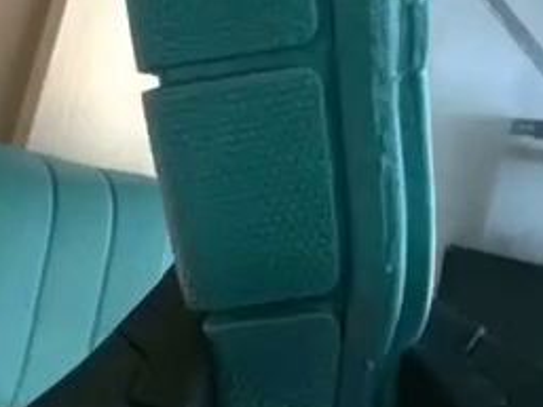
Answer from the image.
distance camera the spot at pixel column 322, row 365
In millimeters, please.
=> 78 mm.
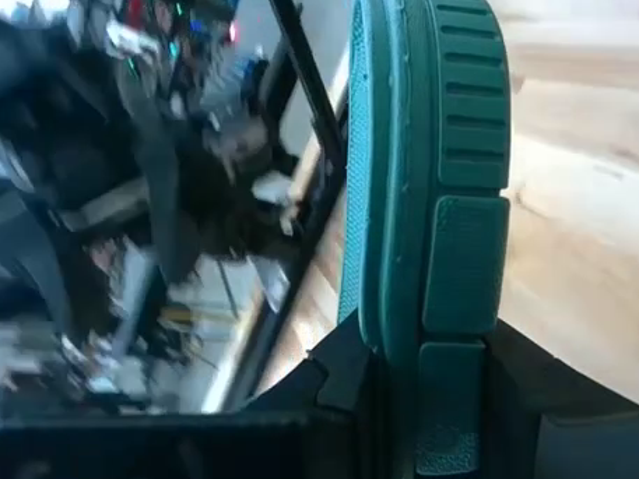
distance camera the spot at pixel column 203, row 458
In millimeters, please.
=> 37 mm.
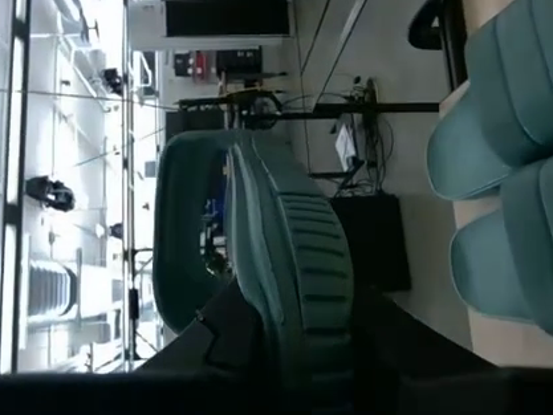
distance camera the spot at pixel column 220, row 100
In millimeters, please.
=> 3130 mm.
